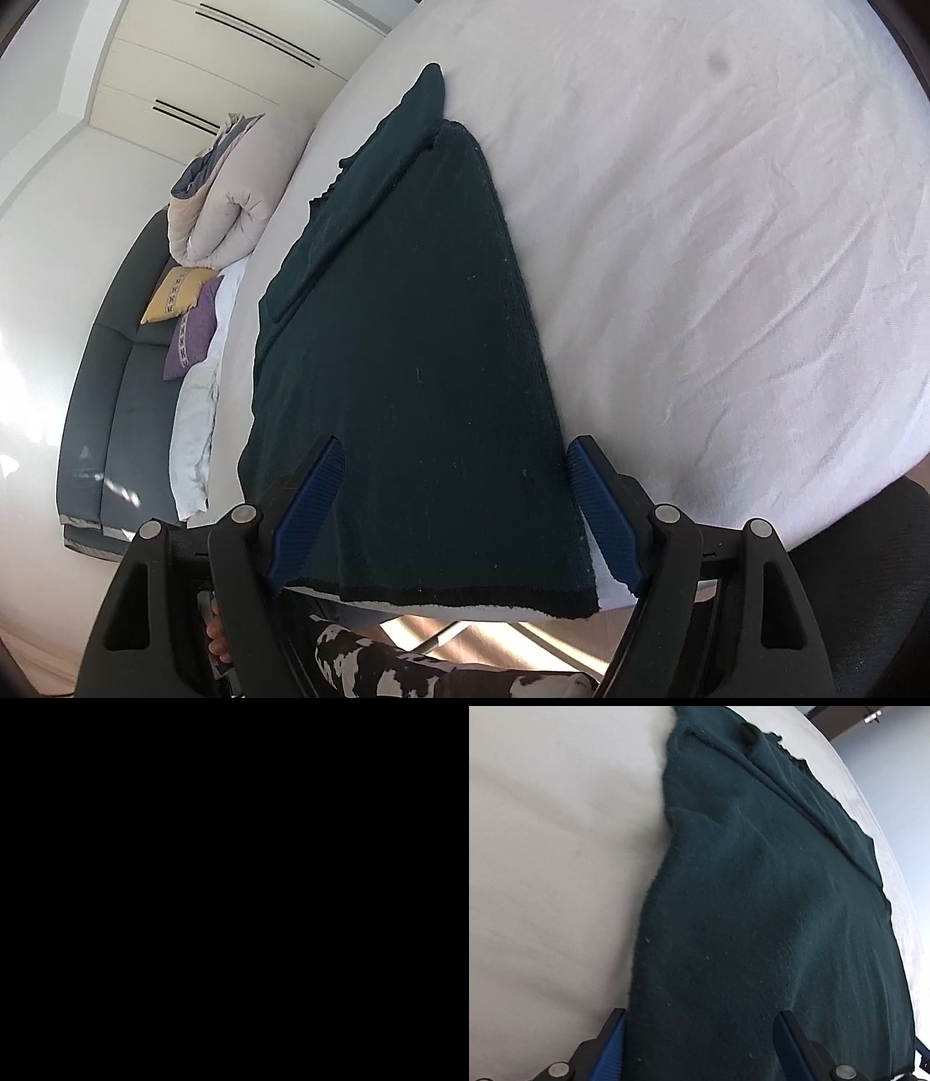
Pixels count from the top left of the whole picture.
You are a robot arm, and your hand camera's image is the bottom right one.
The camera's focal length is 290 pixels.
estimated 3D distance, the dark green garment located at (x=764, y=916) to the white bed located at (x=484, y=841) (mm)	157
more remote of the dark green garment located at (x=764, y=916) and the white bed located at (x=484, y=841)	dark green garment
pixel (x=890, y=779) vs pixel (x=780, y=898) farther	pixel (x=890, y=779)
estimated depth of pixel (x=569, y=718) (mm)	168
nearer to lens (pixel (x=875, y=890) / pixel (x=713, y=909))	pixel (x=713, y=909)
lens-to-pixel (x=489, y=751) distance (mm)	115
